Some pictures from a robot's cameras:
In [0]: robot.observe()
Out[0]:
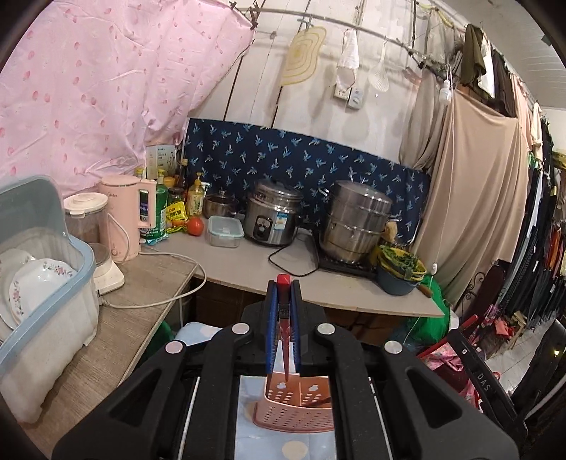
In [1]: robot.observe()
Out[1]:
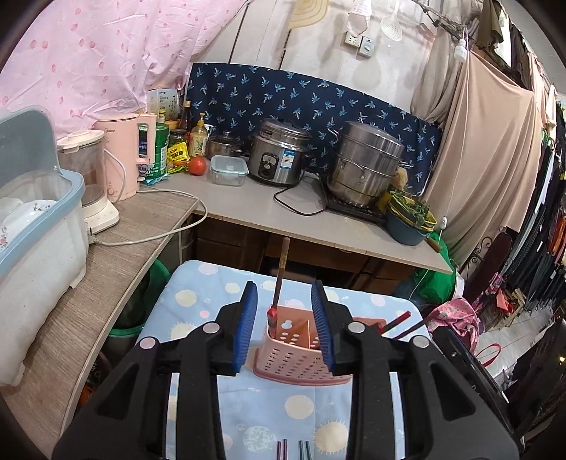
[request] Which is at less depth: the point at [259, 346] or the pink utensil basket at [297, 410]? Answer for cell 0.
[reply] Comparing the point at [259, 346] and the pink utensil basket at [297, 410], the smaller distance from the camera belongs to the point at [259, 346].
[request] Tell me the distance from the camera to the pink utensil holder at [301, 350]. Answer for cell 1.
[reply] The estimated depth of the pink utensil holder at [301, 350] from the camera is 245 mm.
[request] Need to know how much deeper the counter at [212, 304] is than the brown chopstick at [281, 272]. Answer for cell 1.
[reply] Taking the brown chopstick at [281, 272] as the reference, the counter at [212, 304] is farther away by 146 mm.
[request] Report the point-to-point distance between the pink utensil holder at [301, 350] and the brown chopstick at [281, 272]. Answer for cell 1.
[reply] The pink utensil holder at [301, 350] and the brown chopstick at [281, 272] sit about 105 mm from each other.
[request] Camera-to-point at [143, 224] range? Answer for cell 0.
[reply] The photo places the point at [143, 224] at a depth of 583 mm.
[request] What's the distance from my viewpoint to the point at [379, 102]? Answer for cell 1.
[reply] The point at [379, 102] lies at roughly 922 mm from the camera.
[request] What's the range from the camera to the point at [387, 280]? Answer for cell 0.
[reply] The point at [387, 280] is at a depth of 831 mm.
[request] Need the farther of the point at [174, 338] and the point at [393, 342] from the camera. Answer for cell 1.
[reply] Between the point at [393, 342] and the point at [174, 338], the one that lies farther from the camera is the point at [174, 338].
